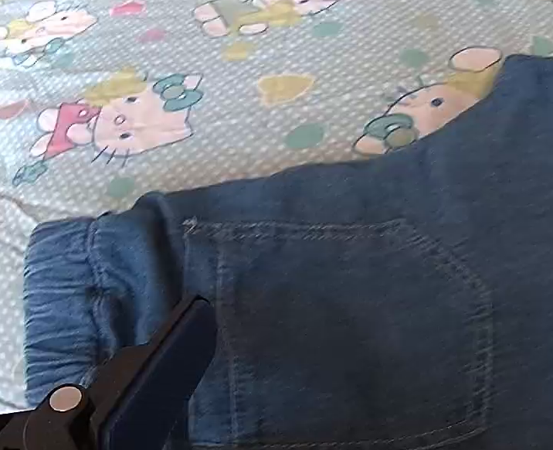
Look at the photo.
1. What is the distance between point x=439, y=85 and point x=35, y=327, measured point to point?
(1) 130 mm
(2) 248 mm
2
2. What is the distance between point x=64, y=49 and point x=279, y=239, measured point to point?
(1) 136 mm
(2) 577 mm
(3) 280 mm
3
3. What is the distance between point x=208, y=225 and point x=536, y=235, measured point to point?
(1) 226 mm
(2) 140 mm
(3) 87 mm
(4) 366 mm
2
